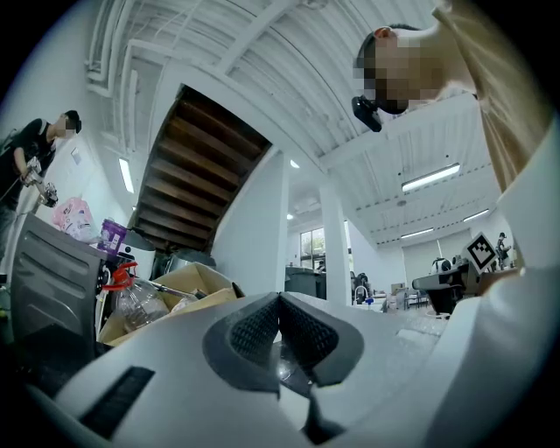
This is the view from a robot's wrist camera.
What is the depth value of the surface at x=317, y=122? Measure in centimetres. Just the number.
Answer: 140
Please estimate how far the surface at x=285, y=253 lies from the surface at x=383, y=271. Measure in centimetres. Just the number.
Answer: 552
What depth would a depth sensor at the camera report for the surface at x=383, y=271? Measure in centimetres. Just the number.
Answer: 440
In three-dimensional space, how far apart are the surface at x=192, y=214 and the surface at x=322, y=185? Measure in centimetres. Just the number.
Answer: 213
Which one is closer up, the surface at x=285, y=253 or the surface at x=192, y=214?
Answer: surface at x=285, y=253
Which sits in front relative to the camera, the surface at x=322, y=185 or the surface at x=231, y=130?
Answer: surface at x=231, y=130
